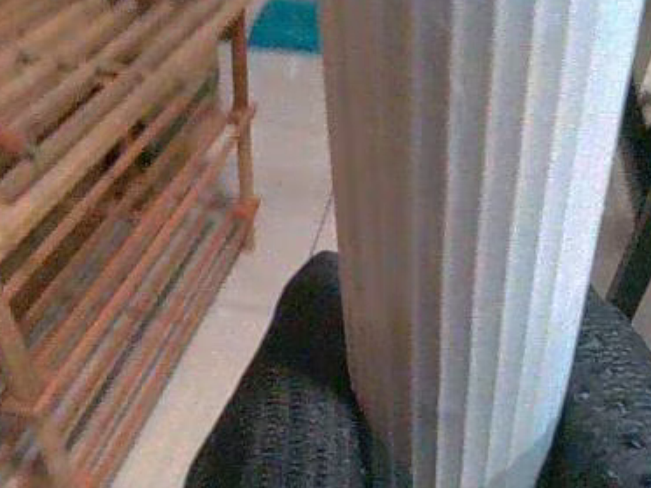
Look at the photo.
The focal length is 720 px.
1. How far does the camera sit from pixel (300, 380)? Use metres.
0.067 metres
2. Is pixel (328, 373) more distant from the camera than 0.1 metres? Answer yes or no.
no
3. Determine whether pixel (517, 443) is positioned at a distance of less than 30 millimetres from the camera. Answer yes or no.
no
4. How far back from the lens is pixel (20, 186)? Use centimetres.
60.4 centimetres
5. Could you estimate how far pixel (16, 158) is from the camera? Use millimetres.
616 millimetres
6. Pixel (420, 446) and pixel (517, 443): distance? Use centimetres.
0.9 centimetres
